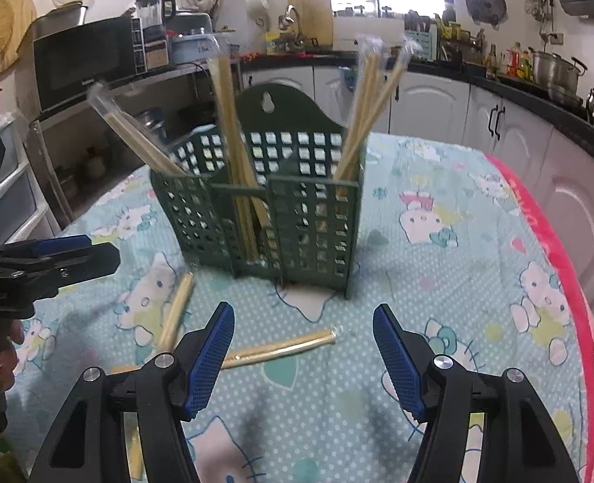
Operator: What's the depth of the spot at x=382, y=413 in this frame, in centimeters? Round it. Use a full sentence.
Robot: In this image, the depth of the spot at x=382, y=413 is roughly 14 cm.
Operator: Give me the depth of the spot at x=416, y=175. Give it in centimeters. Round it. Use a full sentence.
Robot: The estimated depth of the spot at x=416, y=175 from the camera is 38 cm.
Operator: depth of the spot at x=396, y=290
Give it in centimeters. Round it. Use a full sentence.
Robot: The distance between the lens and the spot at x=396, y=290 is 22 cm.
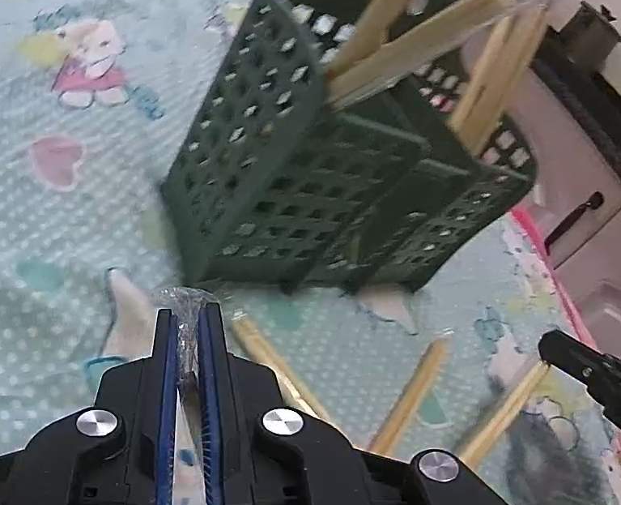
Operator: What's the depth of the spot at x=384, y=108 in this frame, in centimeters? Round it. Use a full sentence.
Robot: In this image, the depth of the spot at x=384, y=108 is roughly 21 cm.
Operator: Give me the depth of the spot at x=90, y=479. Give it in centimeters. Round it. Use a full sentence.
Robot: The estimated depth of the spot at x=90, y=479 from the camera is 6 cm.
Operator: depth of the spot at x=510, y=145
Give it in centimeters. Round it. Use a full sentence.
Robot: The distance between the lens and the spot at x=510, y=145 is 28 cm.
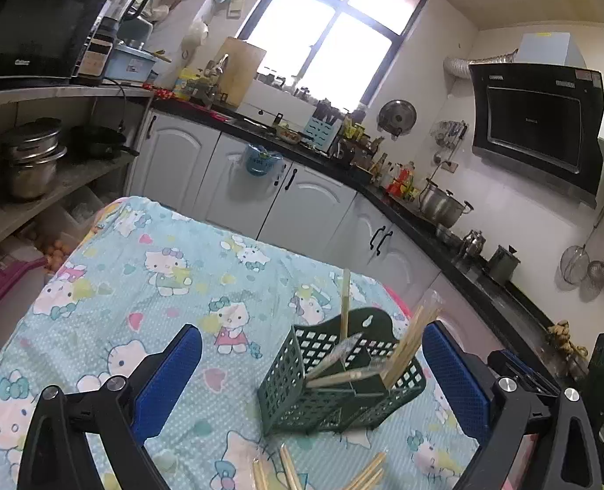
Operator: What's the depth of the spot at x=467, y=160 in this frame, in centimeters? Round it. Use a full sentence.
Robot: In this image, the depth of the spot at x=467, y=160 is roughly 147 cm.
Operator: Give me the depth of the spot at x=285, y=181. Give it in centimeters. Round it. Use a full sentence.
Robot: The estimated depth of the spot at x=285, y=181 from the camera is 141 cm.
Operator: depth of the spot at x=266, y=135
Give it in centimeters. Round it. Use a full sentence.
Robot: The distance between the lens and the spot at x=266, y=135 is 145 cm.
